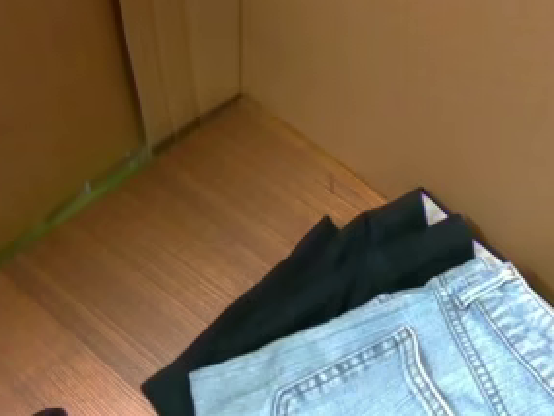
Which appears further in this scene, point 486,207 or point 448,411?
point 486,207

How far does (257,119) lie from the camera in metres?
0.669

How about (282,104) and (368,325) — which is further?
(282,104)

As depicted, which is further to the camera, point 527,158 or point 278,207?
point 278,207

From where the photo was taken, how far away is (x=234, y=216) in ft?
1.963

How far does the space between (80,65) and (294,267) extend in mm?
233

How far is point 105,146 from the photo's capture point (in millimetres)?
604

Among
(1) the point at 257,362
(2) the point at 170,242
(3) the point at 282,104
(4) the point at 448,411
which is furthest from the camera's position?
(3) the point at 282,104

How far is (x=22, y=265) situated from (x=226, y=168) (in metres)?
0.194

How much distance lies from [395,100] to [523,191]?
0.416ft

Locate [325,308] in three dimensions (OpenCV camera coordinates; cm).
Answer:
(3.8, 7.7, 48.3)

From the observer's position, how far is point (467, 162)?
48.0 centimetres

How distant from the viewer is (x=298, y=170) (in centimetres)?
63.0

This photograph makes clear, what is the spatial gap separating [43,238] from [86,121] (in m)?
0.108

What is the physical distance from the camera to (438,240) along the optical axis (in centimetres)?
49.8

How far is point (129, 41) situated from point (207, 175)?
14.1 cm

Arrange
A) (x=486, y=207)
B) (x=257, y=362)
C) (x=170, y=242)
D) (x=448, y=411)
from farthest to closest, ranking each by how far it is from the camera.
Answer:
(x=170, y=242) > (x=486, y=207) > (x=257, y=362) > (x=448, y=411)

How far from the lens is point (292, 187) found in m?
0.619

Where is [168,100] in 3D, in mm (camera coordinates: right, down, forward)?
(-99, -102, 626)

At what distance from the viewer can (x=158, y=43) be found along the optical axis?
1.882ft

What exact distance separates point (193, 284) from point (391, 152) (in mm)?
205

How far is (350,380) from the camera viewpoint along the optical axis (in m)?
0.457

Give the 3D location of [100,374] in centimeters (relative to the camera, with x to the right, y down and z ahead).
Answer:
(-13.2, 12.8, 51.1)
